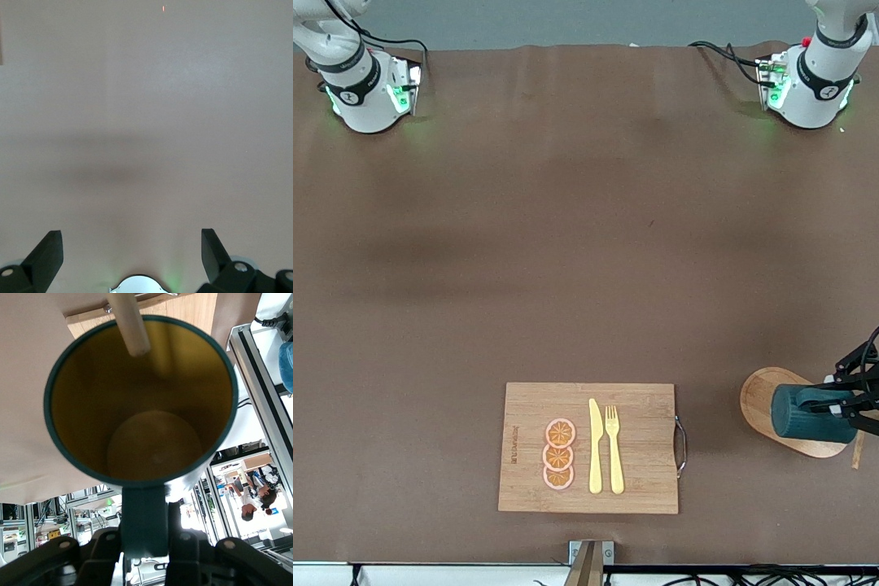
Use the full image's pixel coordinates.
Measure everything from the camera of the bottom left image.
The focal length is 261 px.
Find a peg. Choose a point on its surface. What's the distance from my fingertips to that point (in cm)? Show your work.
Where the fingertips would meet: pixel (153, 526), depth ≈ 16.4 cm
Peg: pixel (124, 308), depth ≈ 10.5 cm
Forward = object depth - fingertip depth = 10.5 - 16.4 = -5.9 cm
Right of the fingertips ≈ -0.8 cm
Down from the fingertips ≈ -11.1 cm
Total distance = √(forward² + right² + down²) = √((-5.9)² + (-0.8)² + (-11.1)²) = 12.6 cm
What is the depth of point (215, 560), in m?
0.109
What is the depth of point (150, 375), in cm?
16.0
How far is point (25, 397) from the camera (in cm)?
56.0
